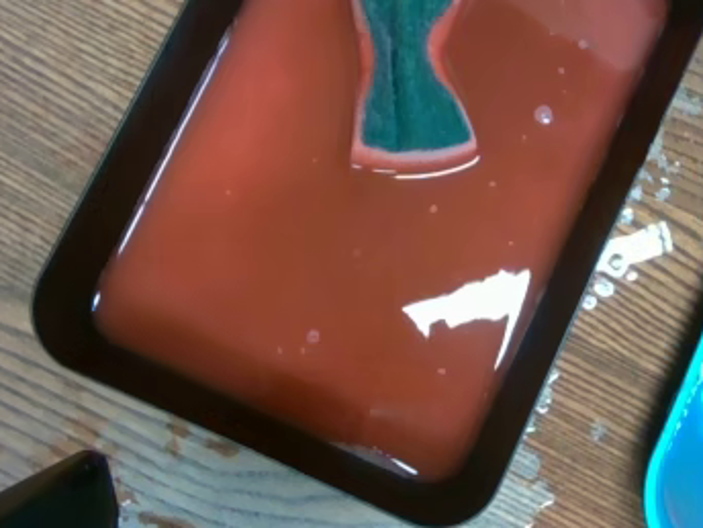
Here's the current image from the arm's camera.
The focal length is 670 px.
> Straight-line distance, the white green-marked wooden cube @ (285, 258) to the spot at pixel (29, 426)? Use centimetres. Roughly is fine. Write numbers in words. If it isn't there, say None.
None
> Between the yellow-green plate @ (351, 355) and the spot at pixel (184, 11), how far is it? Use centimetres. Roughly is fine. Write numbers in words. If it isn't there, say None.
None
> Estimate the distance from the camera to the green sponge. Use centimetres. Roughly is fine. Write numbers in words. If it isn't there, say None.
Twenty-six centimetres.
